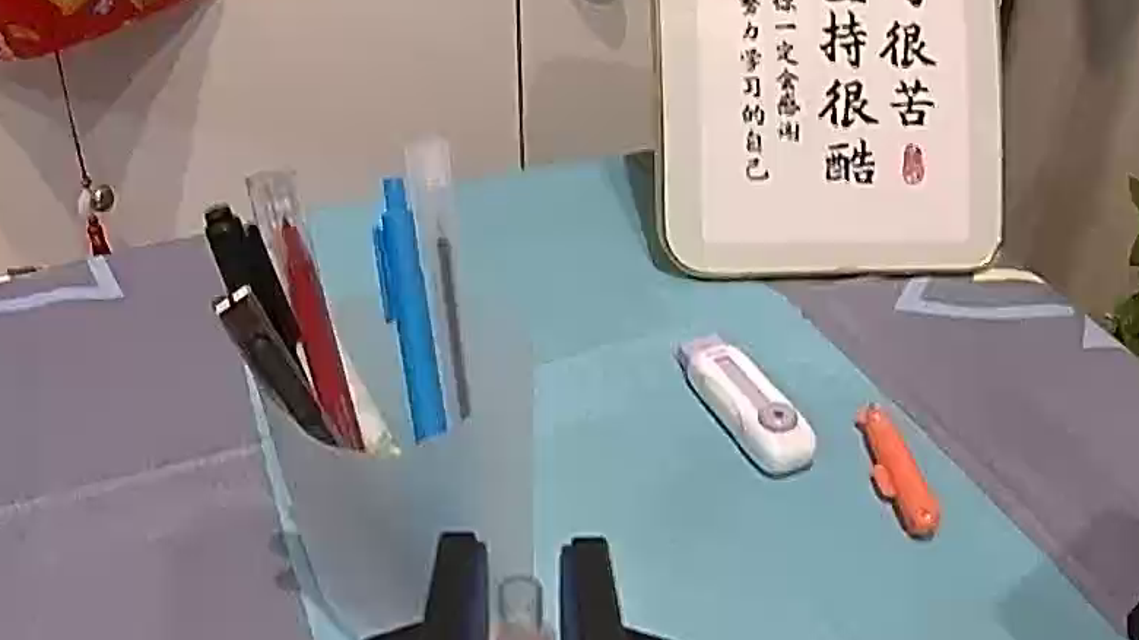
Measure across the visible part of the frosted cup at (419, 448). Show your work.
Real size ≈ 6.9 cm
Opposite edges: (285, 488), (530, 416)
Size in pixels = √((530 − 285)² + (488 − 416)²) = 255 px
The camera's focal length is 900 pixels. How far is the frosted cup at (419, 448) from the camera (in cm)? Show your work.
Depth = focal length × real size ÷ size in pixels = 900 × 6.9 ÷ 255 = 24.4 cm
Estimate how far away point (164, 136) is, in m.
0.648
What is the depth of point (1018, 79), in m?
0.912
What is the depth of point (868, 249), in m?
0.440
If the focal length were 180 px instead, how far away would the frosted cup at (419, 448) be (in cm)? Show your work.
Depth = focal length × real size ÷ size in pixels = 180 × 6.9 ÷ 255 = 4.9 cm
